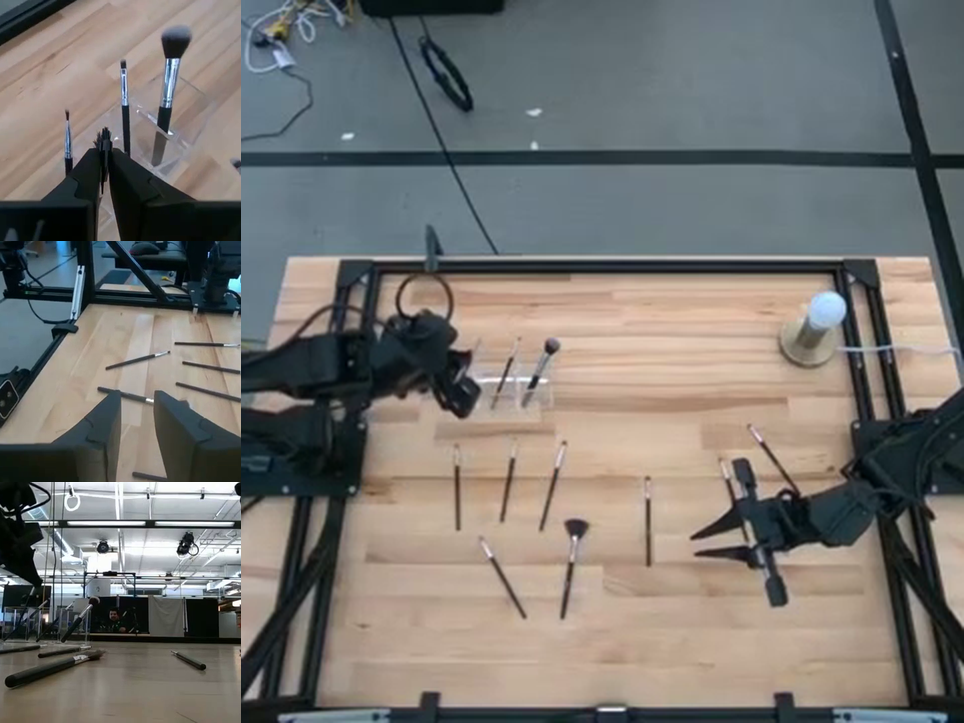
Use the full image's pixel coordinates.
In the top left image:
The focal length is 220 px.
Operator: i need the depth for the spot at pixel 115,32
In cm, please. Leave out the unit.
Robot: 33.3
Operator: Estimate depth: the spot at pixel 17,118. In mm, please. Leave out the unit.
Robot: 252
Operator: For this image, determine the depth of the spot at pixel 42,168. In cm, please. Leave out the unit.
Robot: 23.4
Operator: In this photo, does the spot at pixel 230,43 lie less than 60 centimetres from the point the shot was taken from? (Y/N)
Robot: Y
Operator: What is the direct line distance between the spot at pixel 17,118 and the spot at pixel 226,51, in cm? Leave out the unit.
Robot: 31.3
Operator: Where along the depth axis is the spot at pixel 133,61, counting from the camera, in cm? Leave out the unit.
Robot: 31.5
